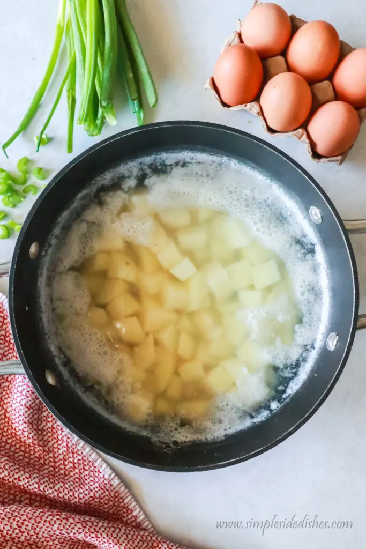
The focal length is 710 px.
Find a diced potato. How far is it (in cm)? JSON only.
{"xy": [164, 368], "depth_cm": 61.5}
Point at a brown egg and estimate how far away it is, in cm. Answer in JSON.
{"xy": [314, 51], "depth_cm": 56.4}
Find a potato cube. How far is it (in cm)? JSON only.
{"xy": [196, 291], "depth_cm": 62.0}
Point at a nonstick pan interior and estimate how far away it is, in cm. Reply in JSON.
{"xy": [99, 424], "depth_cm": 61.6}
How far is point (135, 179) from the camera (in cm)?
62.0
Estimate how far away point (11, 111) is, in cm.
61.6
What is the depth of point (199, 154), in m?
0.613
